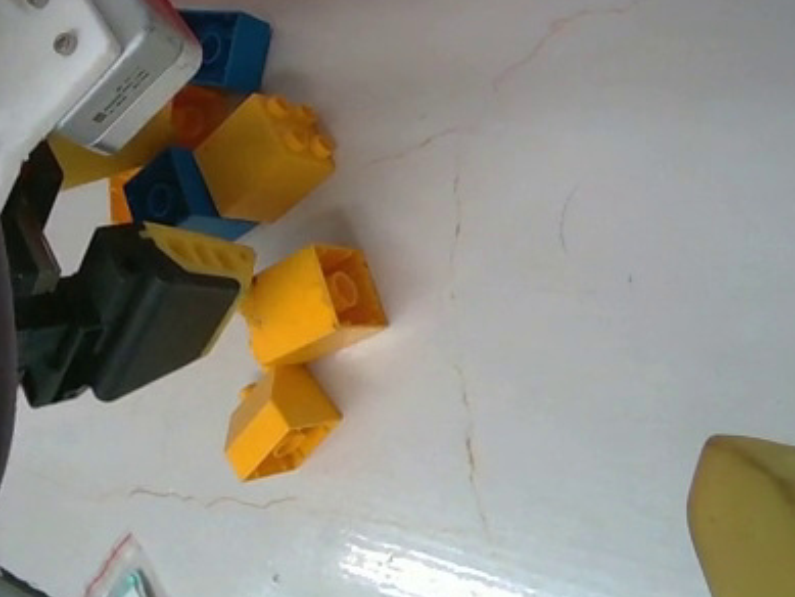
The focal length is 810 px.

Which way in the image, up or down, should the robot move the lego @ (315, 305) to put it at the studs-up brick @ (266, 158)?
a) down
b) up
b) up

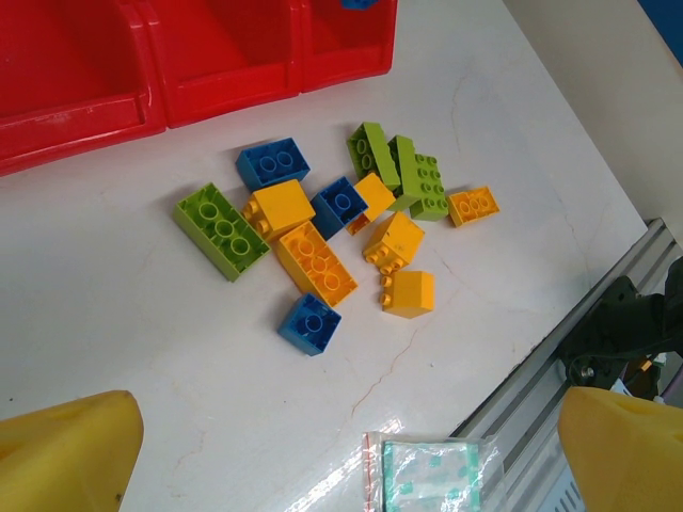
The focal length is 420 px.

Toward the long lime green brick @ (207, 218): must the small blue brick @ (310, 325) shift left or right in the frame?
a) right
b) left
b) left

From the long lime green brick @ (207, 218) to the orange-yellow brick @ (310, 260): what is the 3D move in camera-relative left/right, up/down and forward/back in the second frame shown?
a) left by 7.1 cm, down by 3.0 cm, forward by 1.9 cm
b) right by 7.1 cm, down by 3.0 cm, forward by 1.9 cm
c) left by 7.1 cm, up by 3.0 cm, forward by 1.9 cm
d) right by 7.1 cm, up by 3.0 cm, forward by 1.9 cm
b) right by 7.1 cm, down by 3.0 cm, forward by 1.9 cm

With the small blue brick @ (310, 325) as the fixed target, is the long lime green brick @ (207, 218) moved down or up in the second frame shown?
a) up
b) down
b) down

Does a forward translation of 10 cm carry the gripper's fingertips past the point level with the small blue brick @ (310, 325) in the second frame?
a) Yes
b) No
b) No

